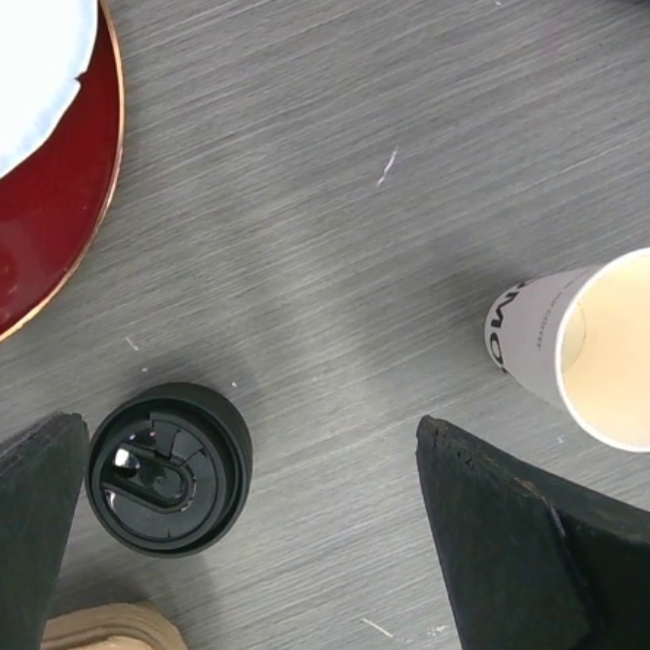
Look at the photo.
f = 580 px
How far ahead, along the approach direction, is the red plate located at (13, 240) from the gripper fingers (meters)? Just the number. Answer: 0.187
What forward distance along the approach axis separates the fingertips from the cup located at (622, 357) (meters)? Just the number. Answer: 0.104
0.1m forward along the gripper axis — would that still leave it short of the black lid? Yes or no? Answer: no
